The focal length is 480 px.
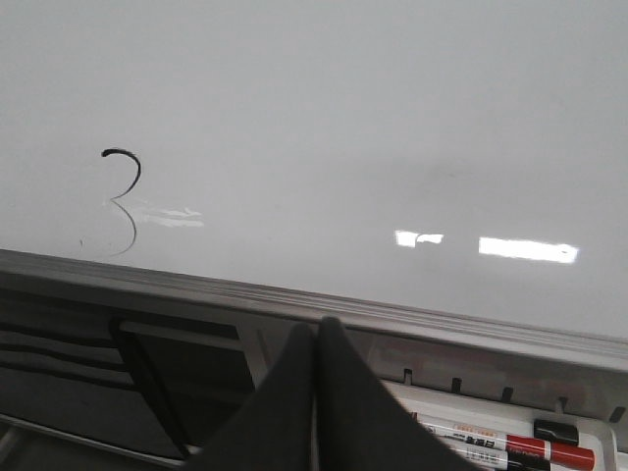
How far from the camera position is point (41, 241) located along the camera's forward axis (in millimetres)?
380

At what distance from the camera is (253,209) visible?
329 millimetres

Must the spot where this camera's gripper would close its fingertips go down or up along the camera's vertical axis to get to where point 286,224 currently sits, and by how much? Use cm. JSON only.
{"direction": "up", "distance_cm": 3.3}

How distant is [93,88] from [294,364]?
337 mm

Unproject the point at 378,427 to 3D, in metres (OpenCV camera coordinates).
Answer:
(0.009, 0.030, 0.071)

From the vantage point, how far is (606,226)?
27.3 cm

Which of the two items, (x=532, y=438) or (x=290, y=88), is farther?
(x=532, y=438)

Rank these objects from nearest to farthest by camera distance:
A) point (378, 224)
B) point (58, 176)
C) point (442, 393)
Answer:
point (378, 224) < point (58, 176) < point (442, 393)

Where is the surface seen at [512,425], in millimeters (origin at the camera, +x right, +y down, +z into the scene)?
(158, 162, 393)

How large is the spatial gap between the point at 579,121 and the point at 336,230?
0.154m

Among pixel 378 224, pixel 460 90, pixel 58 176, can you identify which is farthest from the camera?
pixel 58 176

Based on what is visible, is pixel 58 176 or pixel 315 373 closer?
pixel 315 373

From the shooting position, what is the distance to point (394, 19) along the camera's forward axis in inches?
11.49

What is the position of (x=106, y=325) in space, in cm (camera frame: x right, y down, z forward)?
(-20.9, 9.9, 47.7)

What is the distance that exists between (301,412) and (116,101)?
0.335 metres

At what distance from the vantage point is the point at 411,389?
0.415m

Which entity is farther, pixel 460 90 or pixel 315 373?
pixel 460 90

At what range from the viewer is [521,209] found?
28.4 cm

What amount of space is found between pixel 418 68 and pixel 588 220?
0.132m

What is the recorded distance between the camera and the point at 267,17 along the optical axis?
0.312m

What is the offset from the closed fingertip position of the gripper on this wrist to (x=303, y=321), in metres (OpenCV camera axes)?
(-0.010, 0.032, 0.203)

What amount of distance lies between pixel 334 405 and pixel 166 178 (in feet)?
0.973

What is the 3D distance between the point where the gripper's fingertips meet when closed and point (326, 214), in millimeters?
202

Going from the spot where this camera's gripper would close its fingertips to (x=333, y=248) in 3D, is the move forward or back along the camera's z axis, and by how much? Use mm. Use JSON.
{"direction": "forward", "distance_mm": 199}

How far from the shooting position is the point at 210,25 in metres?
0.323

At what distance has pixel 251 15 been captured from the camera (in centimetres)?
31.5

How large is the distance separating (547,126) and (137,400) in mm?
512
